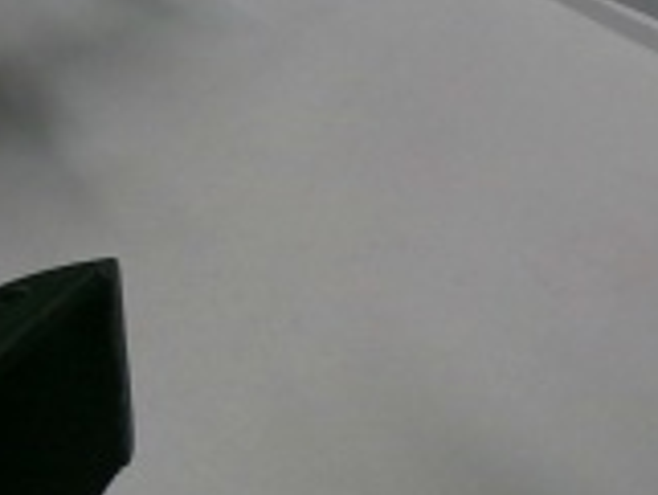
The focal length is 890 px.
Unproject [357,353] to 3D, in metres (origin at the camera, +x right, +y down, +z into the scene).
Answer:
(0.008, 0.026, 0.218)

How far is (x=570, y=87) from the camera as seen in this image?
247 millimetres

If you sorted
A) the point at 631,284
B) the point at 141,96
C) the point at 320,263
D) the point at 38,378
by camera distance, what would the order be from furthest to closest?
the point at 141,96, the point at 320,263, the point at 631,284, the point at 38,378

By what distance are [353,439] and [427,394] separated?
0.02m

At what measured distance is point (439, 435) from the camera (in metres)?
0.19

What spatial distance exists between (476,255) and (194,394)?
79 millimetres

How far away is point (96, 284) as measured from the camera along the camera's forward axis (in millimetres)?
92

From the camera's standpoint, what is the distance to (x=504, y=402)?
192 millimetres

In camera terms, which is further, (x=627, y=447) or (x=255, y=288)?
(x=255, y=288)

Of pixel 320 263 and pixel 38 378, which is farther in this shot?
pixel 320 263

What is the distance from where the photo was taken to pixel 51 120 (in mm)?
356

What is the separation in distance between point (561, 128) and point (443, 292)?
0.196 ft

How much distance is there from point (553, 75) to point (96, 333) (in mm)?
194

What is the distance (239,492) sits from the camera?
8.18 inches

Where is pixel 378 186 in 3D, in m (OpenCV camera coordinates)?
(0.015, -0.017, 0.254)

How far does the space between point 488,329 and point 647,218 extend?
4.7 cm

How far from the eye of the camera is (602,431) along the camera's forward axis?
0.18 metres

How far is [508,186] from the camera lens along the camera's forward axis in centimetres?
23.2

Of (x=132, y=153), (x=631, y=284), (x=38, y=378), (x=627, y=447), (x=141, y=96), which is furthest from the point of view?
(x=141, y=96)

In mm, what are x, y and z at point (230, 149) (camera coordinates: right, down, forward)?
(-30, -32, 295)

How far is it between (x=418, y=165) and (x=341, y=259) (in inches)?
1.43

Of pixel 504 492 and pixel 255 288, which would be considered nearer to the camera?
pixel 504 492

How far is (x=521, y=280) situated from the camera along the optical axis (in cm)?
21.1
